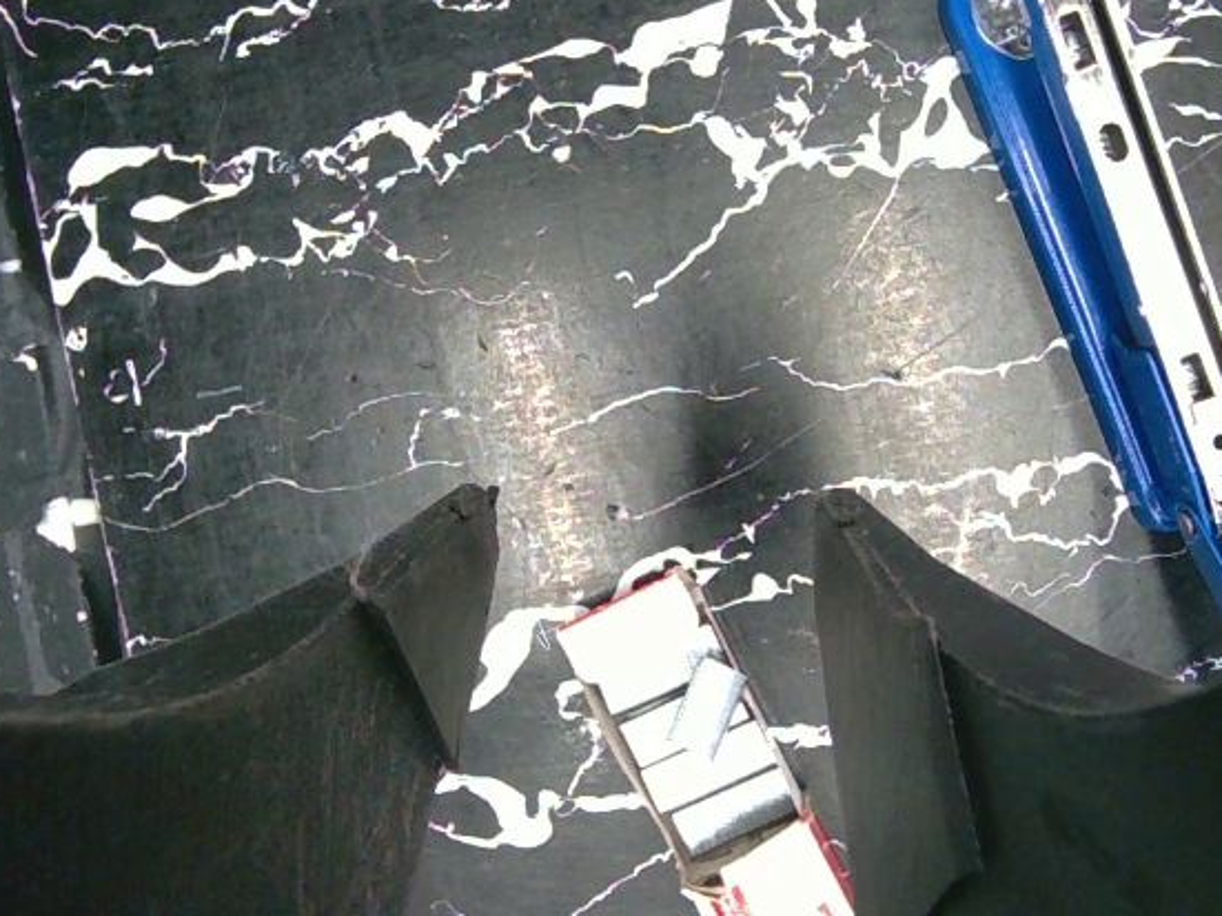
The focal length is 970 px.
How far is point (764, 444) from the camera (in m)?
0.247
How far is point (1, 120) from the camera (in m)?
0.259
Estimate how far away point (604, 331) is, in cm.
24.9
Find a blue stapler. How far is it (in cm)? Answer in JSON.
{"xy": [1025, 5], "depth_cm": 21.3}
